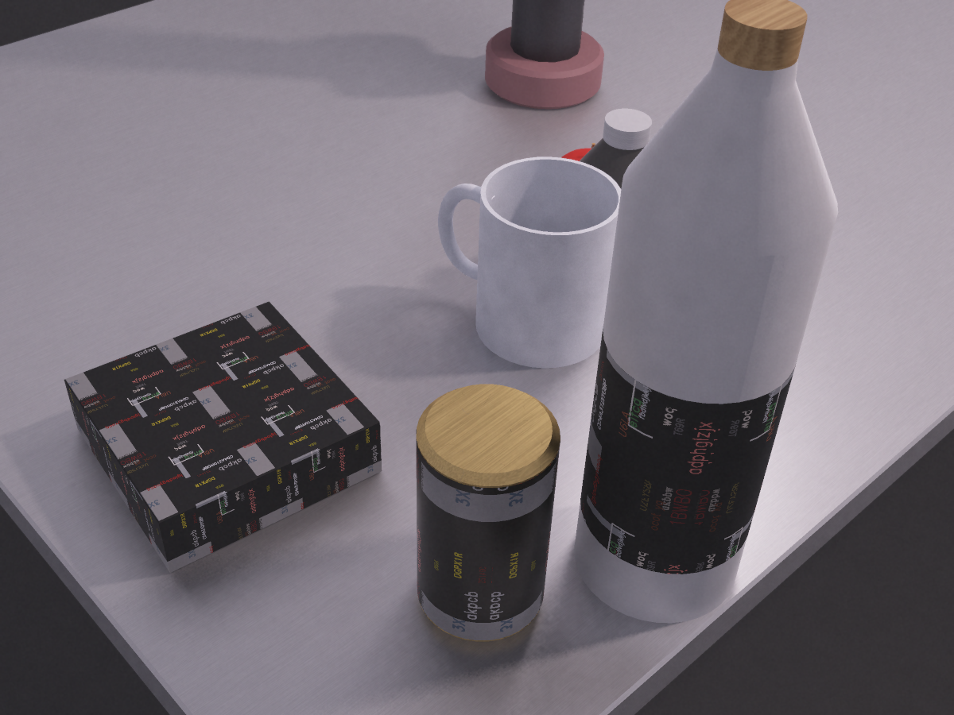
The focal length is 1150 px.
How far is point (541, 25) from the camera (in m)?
0.966
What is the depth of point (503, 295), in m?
0.714
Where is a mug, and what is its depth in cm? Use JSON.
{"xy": [537, 269], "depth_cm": 69.0}
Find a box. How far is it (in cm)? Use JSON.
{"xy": [223, 431], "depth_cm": 63.0}
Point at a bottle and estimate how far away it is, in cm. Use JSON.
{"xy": [703, 325], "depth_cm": 46.5}
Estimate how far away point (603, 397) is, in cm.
53.2
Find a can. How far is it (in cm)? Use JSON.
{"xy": [484, 509], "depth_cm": 51.1}
